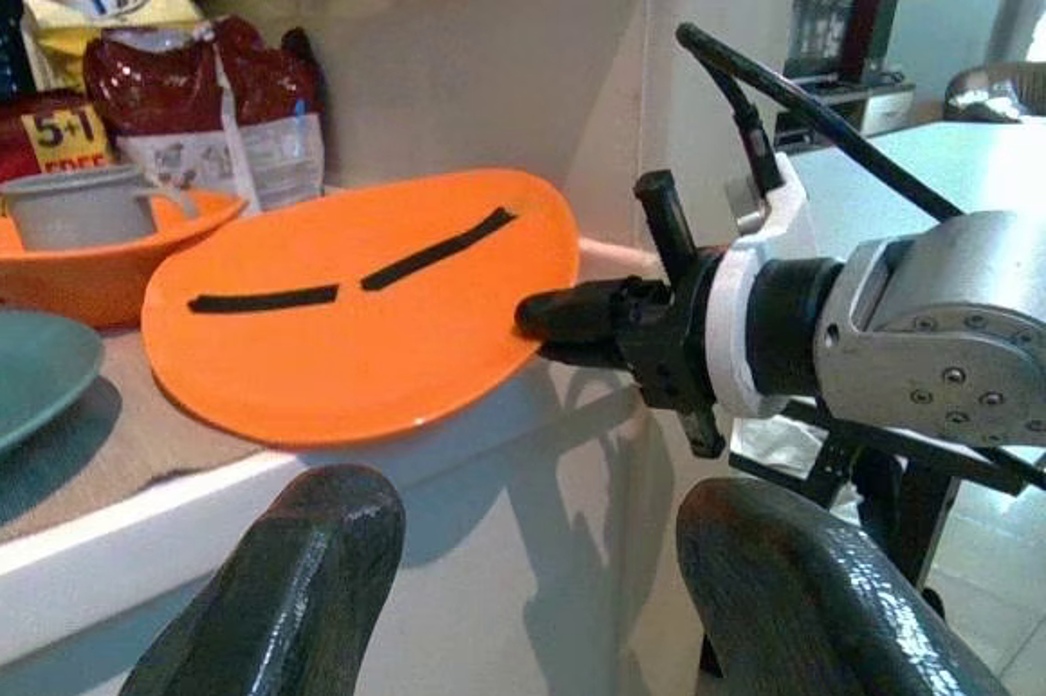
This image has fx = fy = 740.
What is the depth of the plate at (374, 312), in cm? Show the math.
Actual size ≈ 20.2 cm
Endpoints: (154, 367), (576, 262)
Size in the image = √((576 − 154)² + (367 − 262)²) = 435 px
Distance from the camera = focal length × actual size / size in the image = 740 × 20.2 / 435 = 34.4 cm
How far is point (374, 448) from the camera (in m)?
0.312
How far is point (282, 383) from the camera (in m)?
0.330
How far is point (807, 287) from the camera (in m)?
0.233
